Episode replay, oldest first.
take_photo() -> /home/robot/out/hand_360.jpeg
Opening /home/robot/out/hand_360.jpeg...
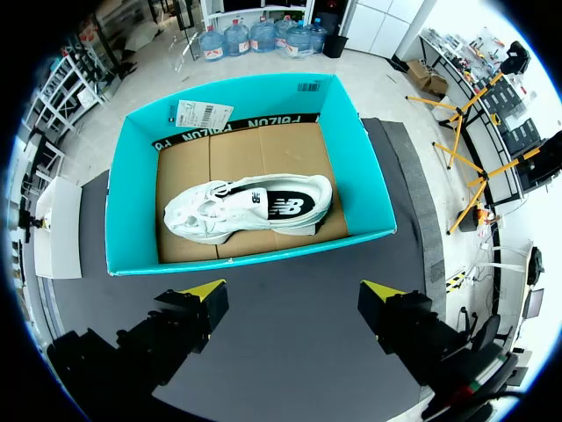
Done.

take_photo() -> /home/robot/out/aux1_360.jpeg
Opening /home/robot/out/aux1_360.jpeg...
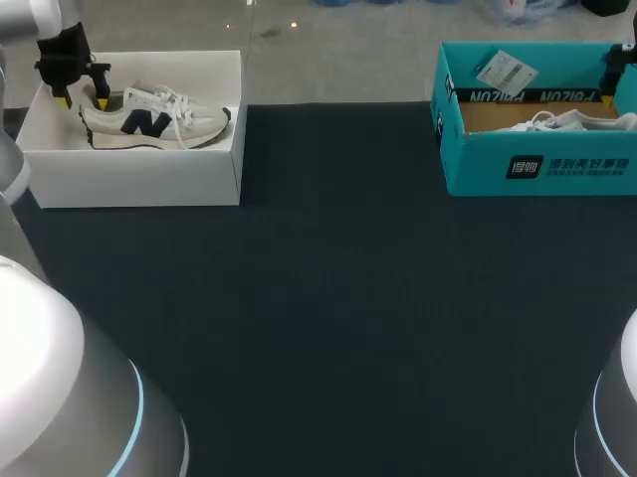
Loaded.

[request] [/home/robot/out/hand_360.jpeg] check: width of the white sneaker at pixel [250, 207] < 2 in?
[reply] Nope
